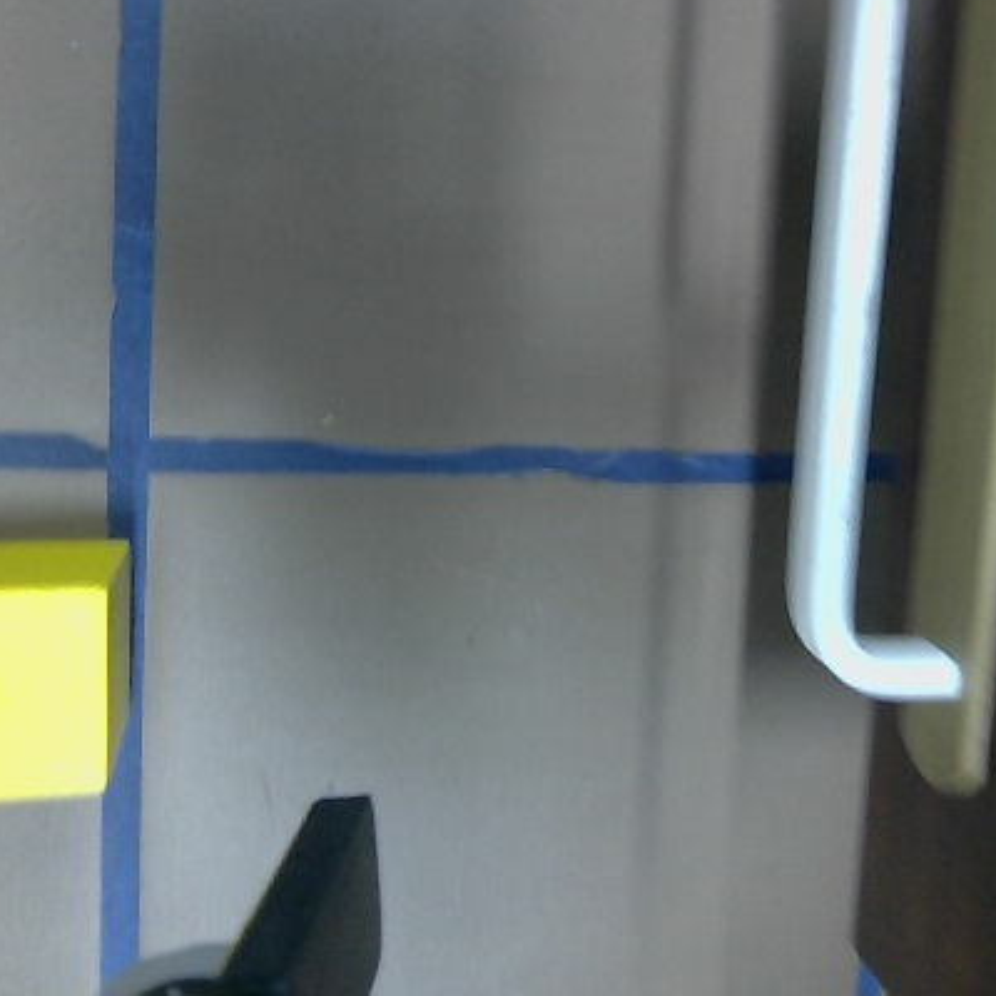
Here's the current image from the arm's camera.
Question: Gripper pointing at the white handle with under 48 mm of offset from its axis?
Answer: No.

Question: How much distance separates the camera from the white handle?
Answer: About 303 mm.

